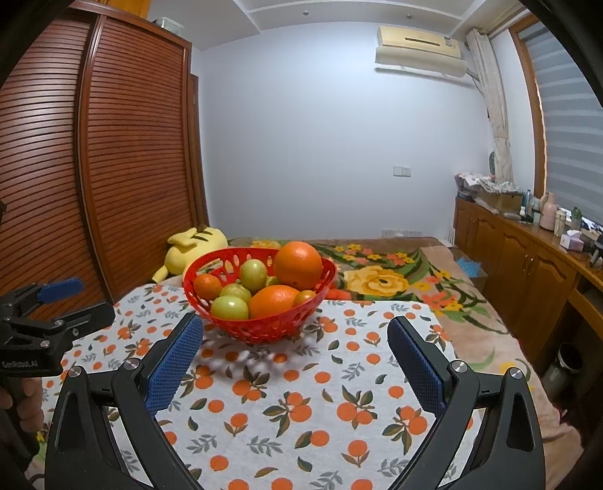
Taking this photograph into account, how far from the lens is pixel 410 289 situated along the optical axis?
3.057 feet

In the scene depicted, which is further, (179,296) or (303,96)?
(303,96)

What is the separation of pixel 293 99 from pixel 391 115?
0.903 meters

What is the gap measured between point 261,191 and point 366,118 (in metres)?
1.219

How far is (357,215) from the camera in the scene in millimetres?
2128

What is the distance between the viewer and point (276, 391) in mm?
255

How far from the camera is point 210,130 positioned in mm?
2042

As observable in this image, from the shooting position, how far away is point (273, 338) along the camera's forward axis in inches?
12.49

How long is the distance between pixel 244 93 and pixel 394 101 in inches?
55.66

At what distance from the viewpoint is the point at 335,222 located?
2.199 metres

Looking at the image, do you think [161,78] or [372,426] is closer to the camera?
[372,426]

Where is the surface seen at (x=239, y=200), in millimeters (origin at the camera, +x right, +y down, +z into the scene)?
(-567, -506, 2282)

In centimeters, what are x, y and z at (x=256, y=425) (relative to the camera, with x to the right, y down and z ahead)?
(-4.4, 20.1, 20.8)

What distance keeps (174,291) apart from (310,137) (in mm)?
1871

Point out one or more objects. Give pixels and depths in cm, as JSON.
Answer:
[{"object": "floral blanket", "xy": [395, 279], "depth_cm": 102.7}, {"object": "red perforated basket", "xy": [264, 328], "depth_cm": 27.8}, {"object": "yellow plush toy", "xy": [191, 250], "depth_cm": 103.1}, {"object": "orange-print cloth", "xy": [301, 396], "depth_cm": 24.8}]

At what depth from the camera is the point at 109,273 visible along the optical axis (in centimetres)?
70.0

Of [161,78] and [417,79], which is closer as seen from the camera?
[161,78]

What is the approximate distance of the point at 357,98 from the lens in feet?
5.599
